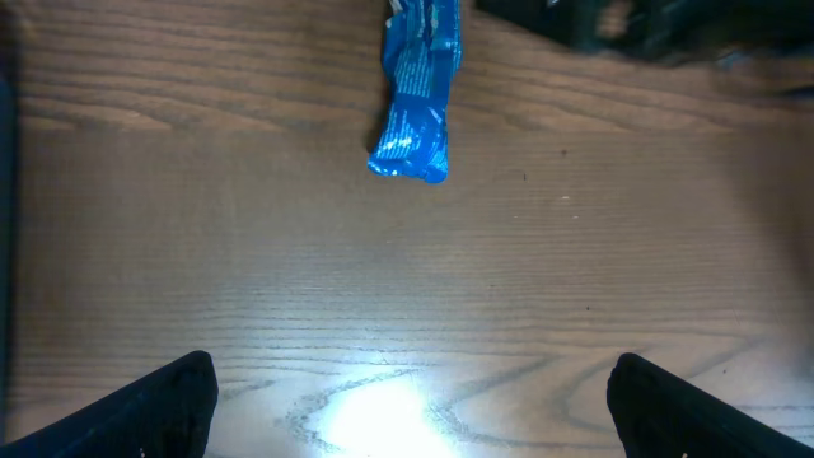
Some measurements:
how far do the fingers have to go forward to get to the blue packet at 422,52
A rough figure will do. It's 23 cm.
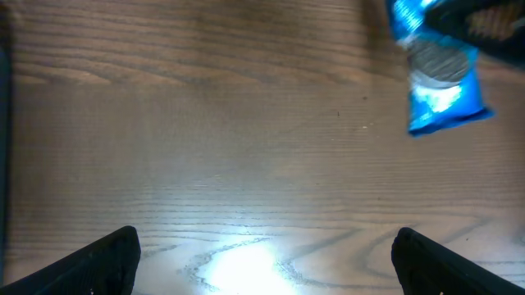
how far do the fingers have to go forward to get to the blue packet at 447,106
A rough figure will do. It's 15 cm.
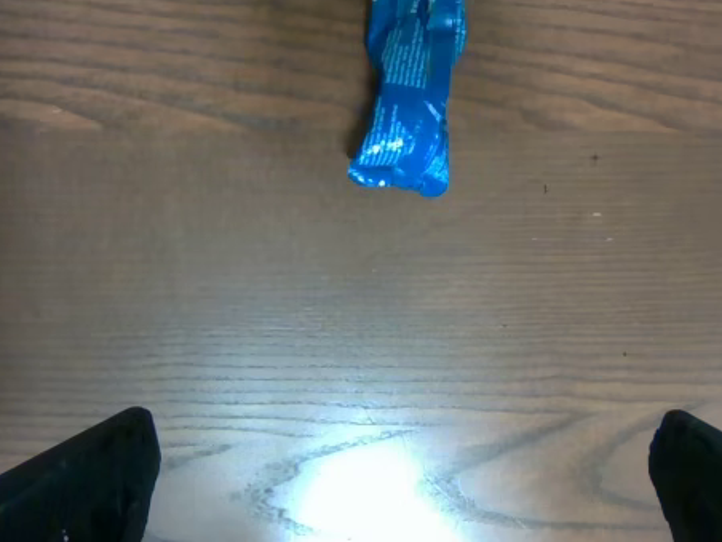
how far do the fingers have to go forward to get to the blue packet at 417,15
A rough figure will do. It's 24 cm.
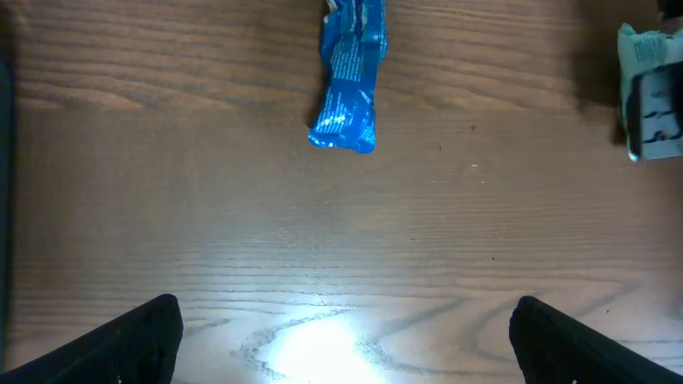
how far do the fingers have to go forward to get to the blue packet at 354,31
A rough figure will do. It's 24 cm.
